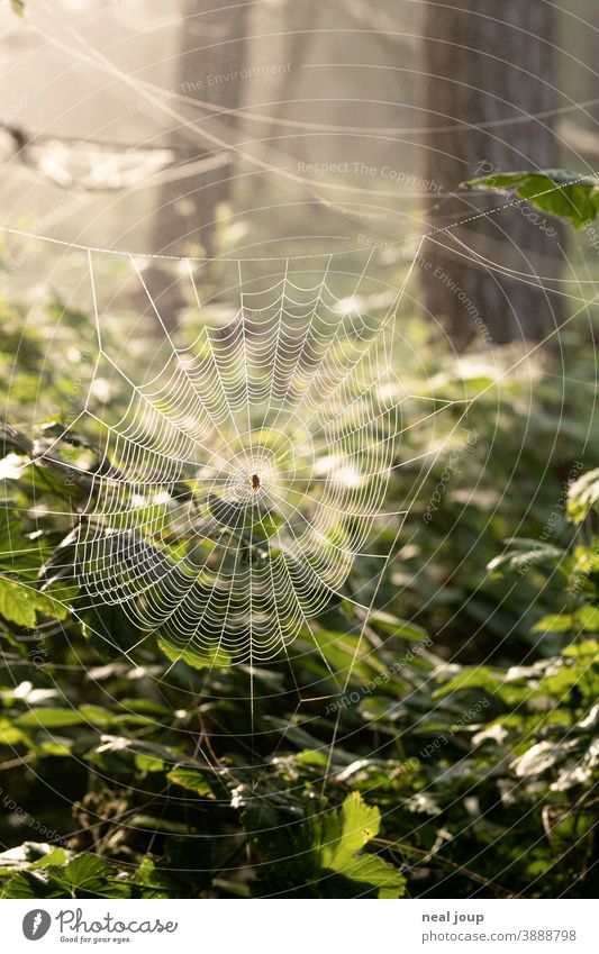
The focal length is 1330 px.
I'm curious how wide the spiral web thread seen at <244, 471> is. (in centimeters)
Approx. 27.7 centimeters.
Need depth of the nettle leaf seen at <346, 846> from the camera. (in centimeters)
Approx. 82.1 centimeters.
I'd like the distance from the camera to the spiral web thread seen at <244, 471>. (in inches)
Approx. 42.9 inches.
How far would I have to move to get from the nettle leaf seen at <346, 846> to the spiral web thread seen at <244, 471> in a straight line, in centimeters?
Approx. 36.3 centimeters.
